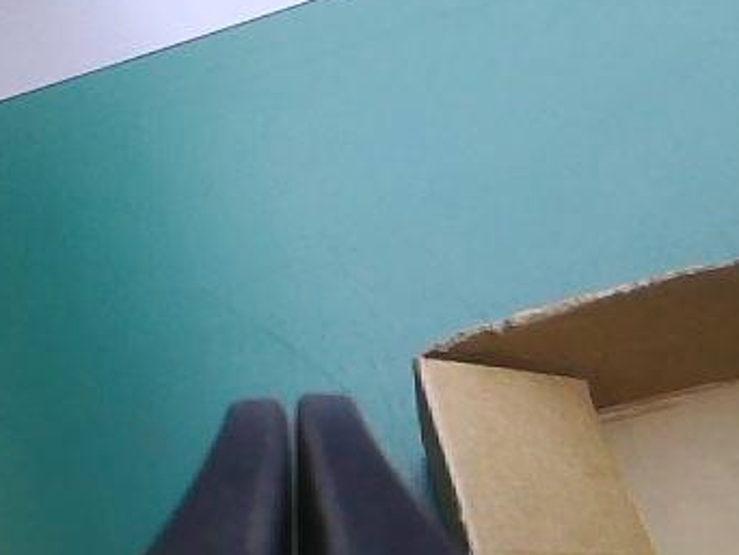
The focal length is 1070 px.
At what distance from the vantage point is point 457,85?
655 mm

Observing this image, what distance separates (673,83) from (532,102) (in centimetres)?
8.1

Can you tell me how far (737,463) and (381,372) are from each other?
17.1cm

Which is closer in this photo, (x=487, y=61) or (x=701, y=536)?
(x=701, y=536)

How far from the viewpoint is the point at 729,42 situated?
2.131 ft

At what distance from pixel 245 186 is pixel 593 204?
19.9 cm

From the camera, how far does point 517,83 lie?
0.651 m

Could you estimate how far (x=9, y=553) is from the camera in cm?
53.3

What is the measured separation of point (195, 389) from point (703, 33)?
0.369 m

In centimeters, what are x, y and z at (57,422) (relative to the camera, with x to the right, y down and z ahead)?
(-16.6, 7.7, 56.6)

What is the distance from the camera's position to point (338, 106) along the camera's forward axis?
2.155 feet

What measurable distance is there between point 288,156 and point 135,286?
12.1 centimetres

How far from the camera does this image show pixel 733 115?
2.042 feet

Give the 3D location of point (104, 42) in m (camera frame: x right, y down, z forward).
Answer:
(-0.379, -0.338, 1.491)

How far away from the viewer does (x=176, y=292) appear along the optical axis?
0.598 meters

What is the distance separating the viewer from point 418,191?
2.020ft

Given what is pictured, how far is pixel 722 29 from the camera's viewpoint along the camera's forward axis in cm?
65.6

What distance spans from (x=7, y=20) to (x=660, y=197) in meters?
1.212

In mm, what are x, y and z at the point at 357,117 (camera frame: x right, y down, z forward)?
(-7, -98, 650)
